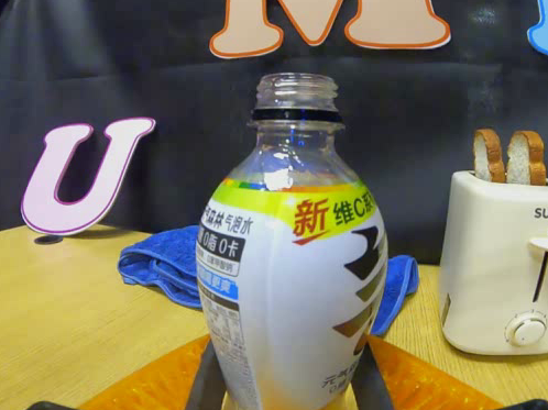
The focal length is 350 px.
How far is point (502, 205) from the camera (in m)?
0.266
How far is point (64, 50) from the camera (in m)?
0.731
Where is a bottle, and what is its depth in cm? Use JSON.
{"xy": [294, 245], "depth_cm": 10.0}
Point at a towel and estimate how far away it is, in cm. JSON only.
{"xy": [156, 262], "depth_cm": 44.3}
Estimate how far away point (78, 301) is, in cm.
36.2
